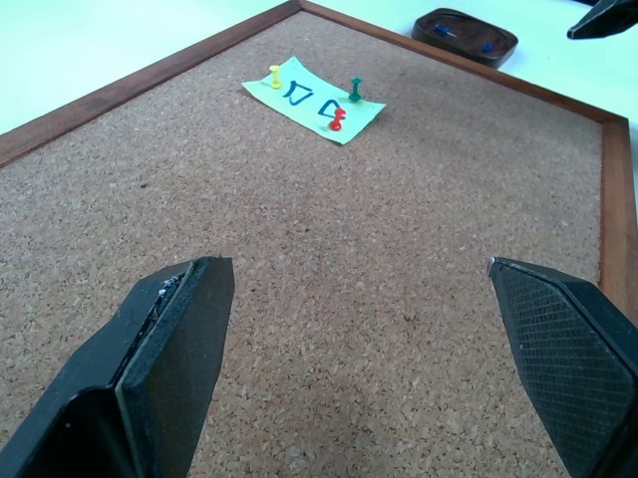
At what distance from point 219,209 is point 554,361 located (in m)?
0.15

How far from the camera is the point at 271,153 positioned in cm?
21.4

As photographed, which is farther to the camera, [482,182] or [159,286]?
[482,182]

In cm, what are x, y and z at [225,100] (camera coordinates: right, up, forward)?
(-5.8, 8.9, 24.2)

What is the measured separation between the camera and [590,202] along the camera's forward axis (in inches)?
8.93

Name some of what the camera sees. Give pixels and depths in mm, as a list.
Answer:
- tray [465, 35]: 373 mm

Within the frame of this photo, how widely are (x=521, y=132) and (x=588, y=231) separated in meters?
0.09

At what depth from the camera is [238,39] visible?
0.29 m

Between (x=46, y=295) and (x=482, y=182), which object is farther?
(x=482, y=182)

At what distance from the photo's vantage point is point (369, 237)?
18.4cm

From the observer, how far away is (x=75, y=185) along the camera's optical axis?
17.8 centimetres

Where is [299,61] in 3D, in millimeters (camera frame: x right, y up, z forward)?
(-14, 136, 288)

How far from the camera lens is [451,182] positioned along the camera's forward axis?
22.0 centimetres

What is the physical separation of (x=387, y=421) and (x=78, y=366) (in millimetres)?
103

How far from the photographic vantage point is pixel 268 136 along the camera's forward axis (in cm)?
22.3

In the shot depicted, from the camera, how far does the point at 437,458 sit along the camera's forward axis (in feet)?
0.41

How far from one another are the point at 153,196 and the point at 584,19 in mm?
237

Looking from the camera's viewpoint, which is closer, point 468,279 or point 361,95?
point 468,279
